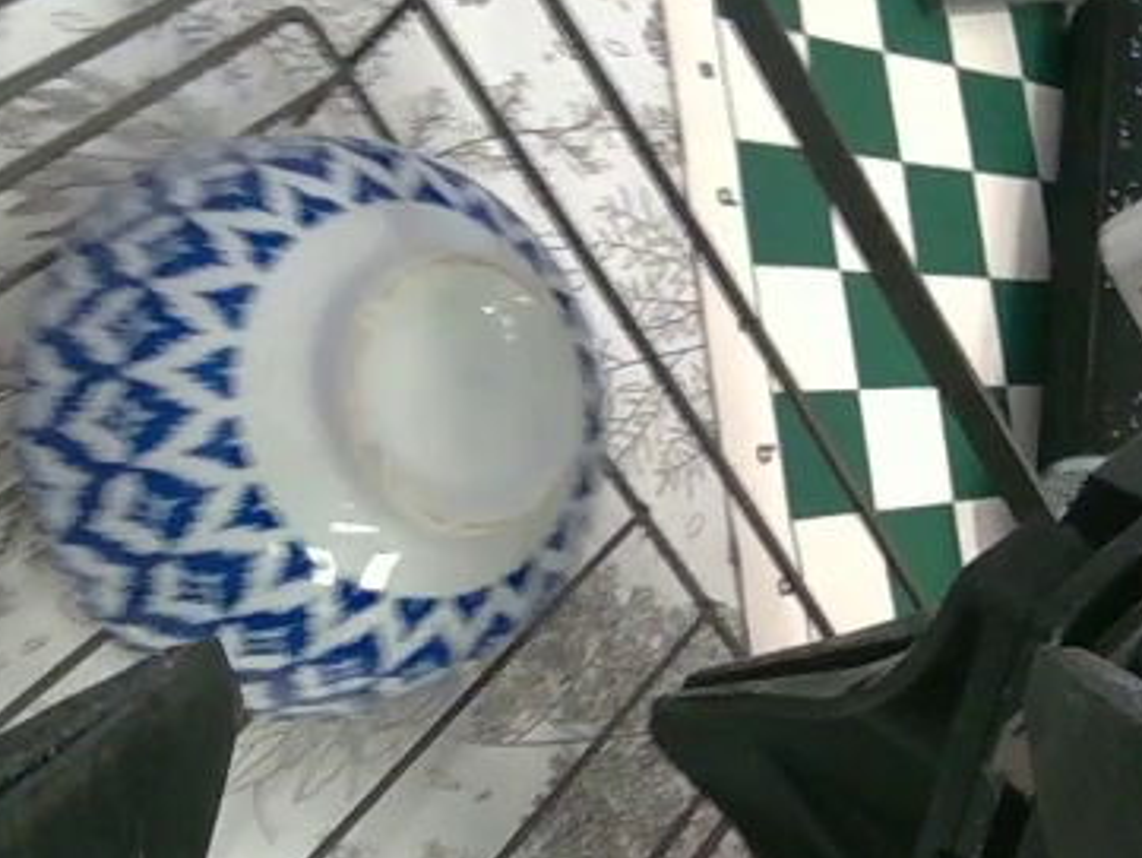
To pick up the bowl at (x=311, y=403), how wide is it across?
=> 97 millimetres wide.
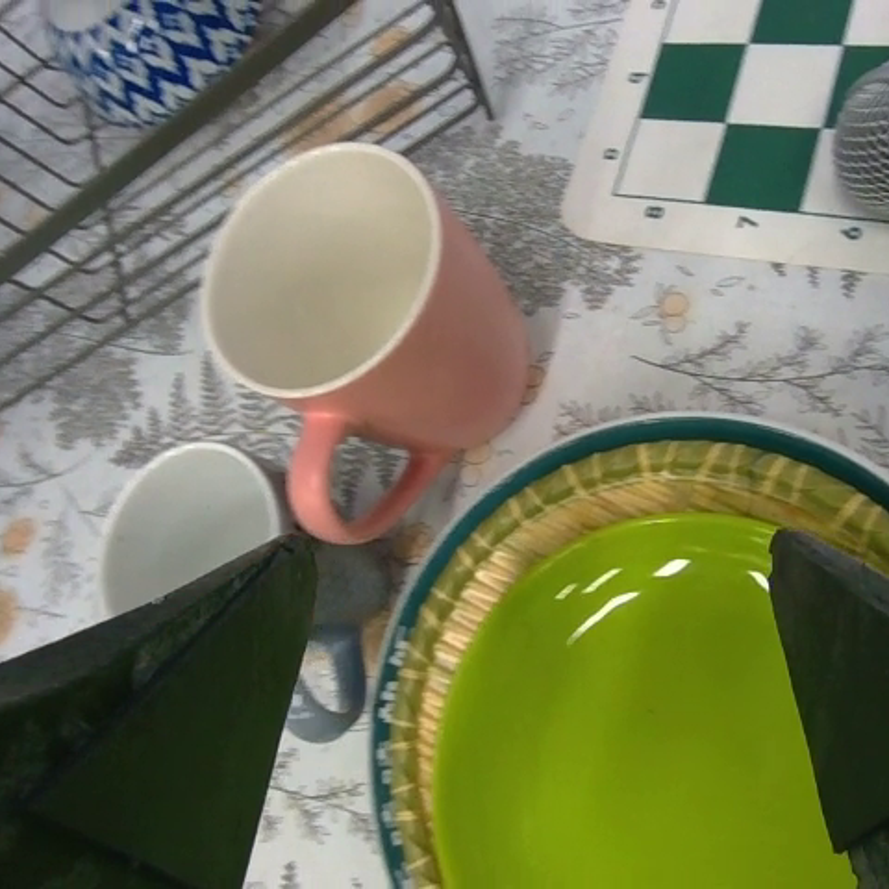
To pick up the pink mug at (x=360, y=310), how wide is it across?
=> 81 millimetres wide.
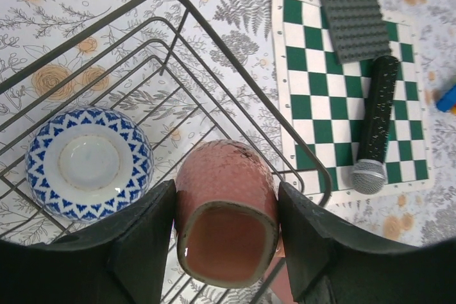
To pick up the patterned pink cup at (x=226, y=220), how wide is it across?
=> 48 millimetres wide.
